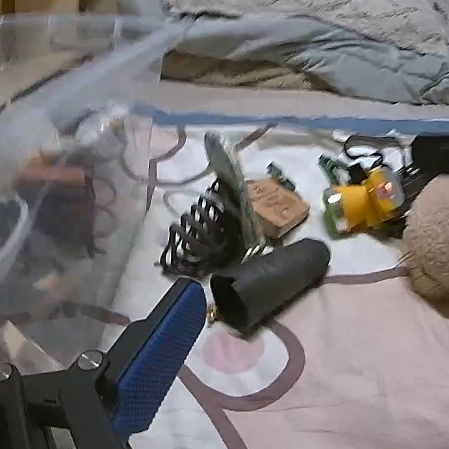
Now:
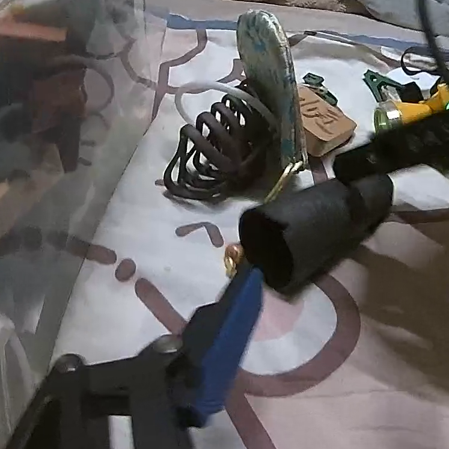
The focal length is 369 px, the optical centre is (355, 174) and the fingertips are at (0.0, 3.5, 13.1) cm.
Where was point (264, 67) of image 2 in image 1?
[227, 174]
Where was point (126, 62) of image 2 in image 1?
[123, 163]
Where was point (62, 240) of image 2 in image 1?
[91, 309]
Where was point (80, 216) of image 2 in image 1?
[102, 291]
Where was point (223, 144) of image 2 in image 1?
[201, 235]
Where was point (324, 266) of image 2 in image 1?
[273, 314]
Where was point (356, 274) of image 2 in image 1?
[301, 322]
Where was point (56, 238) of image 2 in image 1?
[87, 308]
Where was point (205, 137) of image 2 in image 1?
[188, 231]
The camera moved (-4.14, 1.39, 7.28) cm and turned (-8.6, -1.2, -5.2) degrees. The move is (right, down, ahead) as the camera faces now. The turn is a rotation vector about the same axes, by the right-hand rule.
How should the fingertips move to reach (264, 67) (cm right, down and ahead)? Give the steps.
Match in image 1: (227, 174)
Lens distortion: too large to triangulate
Estimated depth ≈ 22.2 cm
Right of the camera ≈ -5.8 cm
Down from the camera ≈ -6.8 cm
Offset = (right, down, depth) - fingertips = (-5.8, -6.8, 22.2) - (0.0, 3.5, 13.1) = (-5.8, -10.3, 9.1) cm
Would the fingertips close on that exact spot? no
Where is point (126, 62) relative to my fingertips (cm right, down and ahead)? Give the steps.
Match in image 1: (123, 163)
Lens distortion: too large to triangulate
Estimated depth ≈ 19.7 cm
Right of the camera ≈ -14.8 cm
Down from the camera ≈ -7.2 cm
Offset = (right, down, depth) - fingertips = (-14.8, -7.2, 19.7) - (0.0, 3.5, 13.1) = (-14.8, -10.7, 6.6) cm
Would the fingertips close on that exact spot? no
